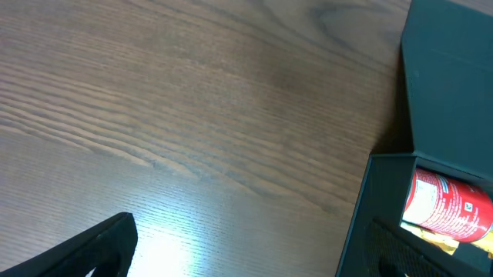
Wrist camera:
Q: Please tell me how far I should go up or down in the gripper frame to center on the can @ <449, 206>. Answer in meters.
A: down 0.104 m
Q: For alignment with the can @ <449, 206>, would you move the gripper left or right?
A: right
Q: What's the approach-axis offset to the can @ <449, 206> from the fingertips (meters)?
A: 0.129 m
